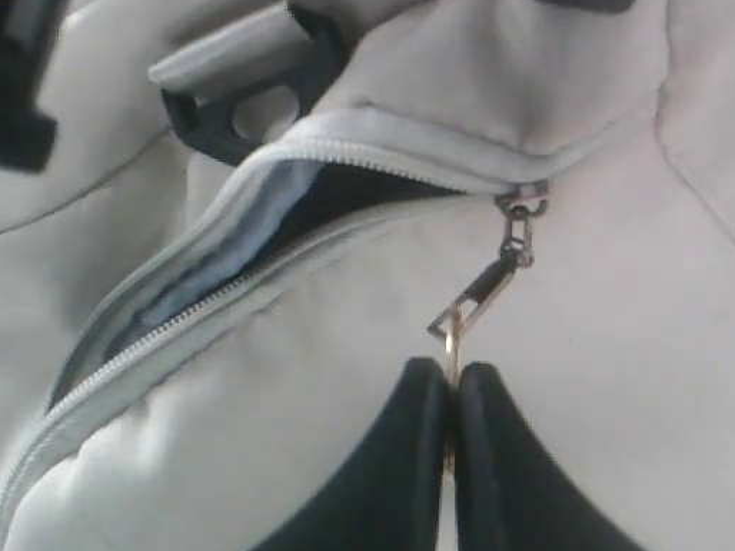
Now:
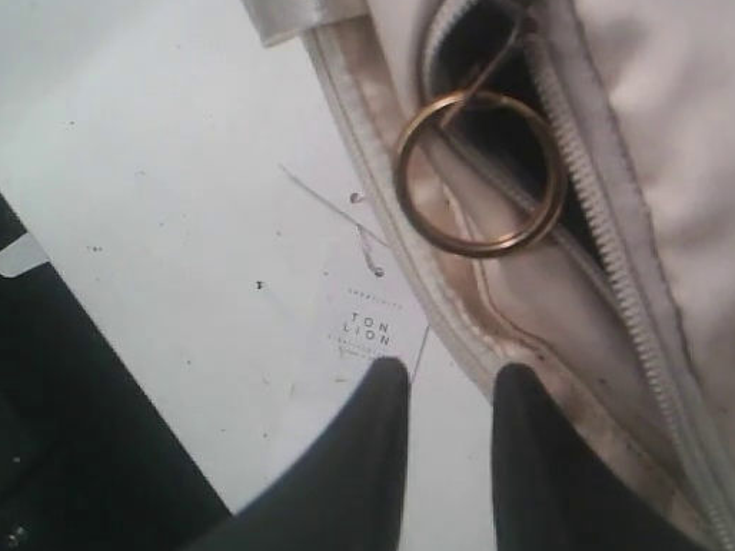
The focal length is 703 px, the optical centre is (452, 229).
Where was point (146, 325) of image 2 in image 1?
out of view
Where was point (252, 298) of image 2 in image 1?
out of view
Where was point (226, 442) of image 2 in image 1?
out of view
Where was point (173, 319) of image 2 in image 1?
out of view
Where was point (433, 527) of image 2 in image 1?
out of view
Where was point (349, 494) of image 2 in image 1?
on the gripper
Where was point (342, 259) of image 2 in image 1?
out of view
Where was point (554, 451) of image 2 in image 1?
on the gripper
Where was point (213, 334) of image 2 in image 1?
out of view
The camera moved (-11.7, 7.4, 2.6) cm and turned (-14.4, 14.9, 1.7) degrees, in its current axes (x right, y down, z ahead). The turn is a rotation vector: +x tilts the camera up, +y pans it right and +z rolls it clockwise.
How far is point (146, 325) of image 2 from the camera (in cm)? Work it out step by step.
In image 1: out of view, so can't triangulate
Depth by eye ≈ 29.7 cm
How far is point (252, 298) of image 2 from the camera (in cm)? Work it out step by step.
In image 1: out of view, so can't triangulate
Depth by eye ≈ 27.6 cm
